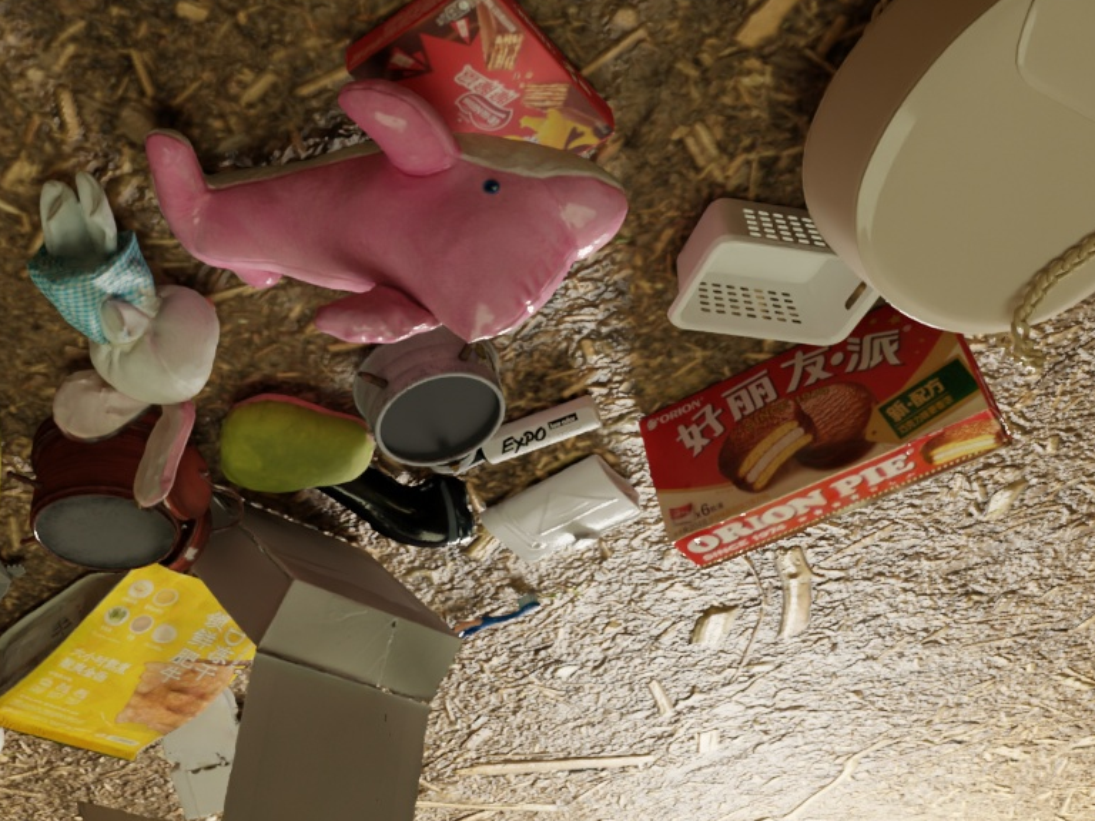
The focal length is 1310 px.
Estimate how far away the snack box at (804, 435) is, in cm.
93.0
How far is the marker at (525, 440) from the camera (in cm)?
97.2
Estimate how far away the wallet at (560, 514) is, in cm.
105.8
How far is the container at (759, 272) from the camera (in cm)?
83.3
